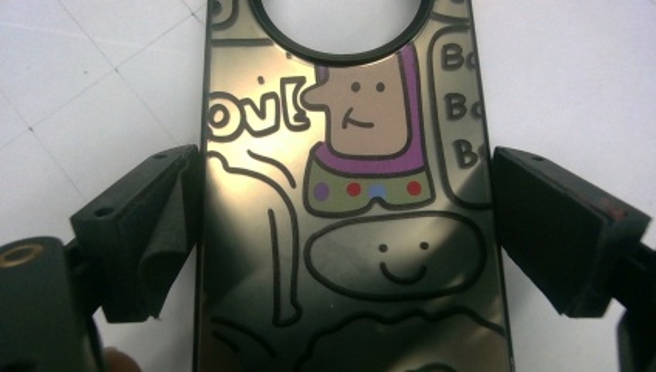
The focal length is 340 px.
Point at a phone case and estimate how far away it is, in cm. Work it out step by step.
Location: (351, 275)
Edges: (206, 186), (489, 186)
Apparent size = 489 - 206 = 283 px
Actual size ≈ 7.0 cm
Depth = focal length * actual size / apparent size = 340 * 7.0 / 283 = 8.4 cm
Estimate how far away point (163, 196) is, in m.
0.074
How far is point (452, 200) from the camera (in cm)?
8.2
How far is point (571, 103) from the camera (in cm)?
10.9
